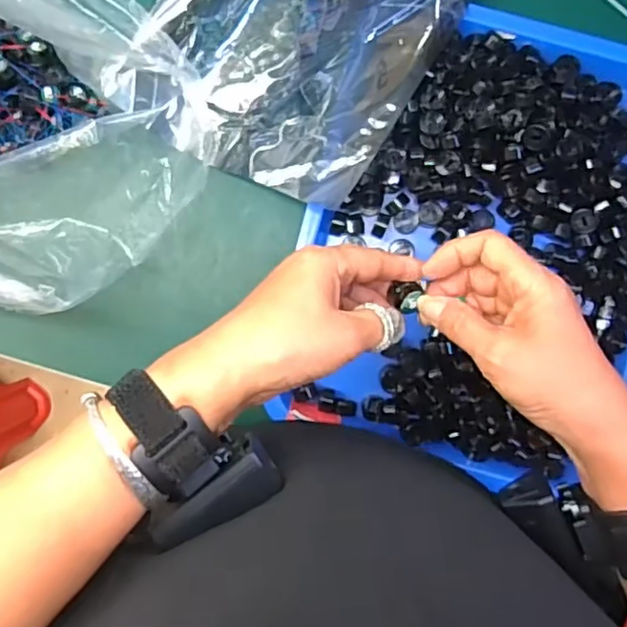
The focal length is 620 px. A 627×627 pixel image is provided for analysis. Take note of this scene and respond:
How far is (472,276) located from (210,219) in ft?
0.834

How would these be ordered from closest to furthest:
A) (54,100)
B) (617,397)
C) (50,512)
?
1. (50,512)
2. (617,397)
3. (54,100)

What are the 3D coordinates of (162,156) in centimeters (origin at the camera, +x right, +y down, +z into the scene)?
(-11.9, -12.3, 47.4)

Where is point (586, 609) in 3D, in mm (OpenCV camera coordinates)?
(125, 135, 312)

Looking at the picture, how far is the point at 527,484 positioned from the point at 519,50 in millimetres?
351

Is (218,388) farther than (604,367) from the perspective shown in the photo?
No

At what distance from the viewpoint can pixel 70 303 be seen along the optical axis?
460 millimetres

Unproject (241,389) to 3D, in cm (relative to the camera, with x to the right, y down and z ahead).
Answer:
(-3.5, 3.5, 29.9)

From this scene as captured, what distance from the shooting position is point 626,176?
0.541m

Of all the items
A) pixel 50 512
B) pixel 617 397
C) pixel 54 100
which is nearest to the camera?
pixel 50 512

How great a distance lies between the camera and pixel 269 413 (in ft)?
1.705

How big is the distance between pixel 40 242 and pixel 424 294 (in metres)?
0.326

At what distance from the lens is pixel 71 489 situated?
27.4cm

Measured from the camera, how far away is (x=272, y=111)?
51.4 cm

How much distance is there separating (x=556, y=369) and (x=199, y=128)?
14.00 inches

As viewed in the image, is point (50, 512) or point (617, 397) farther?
point (617, 397)

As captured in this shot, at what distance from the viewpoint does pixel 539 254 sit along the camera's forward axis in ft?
1.777

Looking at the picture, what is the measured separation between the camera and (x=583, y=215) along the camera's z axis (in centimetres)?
52.9

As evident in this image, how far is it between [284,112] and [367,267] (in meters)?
0.225

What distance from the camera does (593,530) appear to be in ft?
1.173

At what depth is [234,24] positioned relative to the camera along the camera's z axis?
52.3 cm

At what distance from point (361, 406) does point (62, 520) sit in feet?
1.036

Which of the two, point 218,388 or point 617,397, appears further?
point 617,397
